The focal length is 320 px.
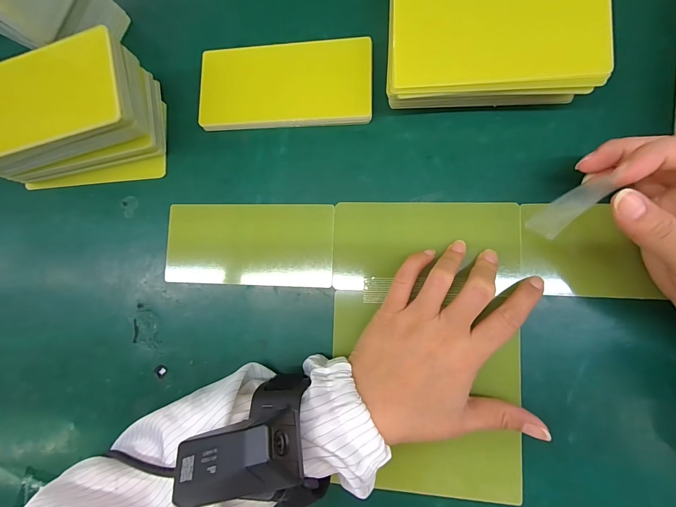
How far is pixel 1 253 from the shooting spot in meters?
0.300

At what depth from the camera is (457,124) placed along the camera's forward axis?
0.819ft

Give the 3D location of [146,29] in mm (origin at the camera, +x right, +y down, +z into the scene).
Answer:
(-180, -211, 301)

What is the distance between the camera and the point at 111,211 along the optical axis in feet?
0.943

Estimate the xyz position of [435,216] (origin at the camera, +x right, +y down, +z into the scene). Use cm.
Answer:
(7.5, -2.9, 24.8)

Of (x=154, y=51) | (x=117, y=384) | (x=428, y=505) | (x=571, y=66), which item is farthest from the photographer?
(x=154, y=51)

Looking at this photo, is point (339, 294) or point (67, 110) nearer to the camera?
point (339, 294)

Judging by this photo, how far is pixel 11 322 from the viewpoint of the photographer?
28.5cm

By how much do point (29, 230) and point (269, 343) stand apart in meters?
0.257

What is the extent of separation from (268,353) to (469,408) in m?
0.150

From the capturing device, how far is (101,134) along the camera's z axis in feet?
0.795

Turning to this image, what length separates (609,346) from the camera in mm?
222

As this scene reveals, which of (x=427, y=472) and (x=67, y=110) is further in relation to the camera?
(x=67, y=110)

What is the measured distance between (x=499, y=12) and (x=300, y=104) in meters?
0.153

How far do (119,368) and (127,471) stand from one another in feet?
0.319

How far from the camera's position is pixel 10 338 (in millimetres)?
283

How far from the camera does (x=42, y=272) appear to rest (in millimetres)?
288

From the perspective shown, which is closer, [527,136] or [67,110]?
[527,136]

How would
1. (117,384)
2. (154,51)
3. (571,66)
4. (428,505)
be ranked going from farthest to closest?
1. (154,51)
2. (117,384)
3. (428,505)
4. (571,66)

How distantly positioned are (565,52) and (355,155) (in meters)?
0.151

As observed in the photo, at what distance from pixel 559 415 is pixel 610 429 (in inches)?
1.27

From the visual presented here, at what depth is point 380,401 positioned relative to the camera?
195mm

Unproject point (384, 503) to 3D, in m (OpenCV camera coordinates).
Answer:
(0.033, 0.181, 0.232)
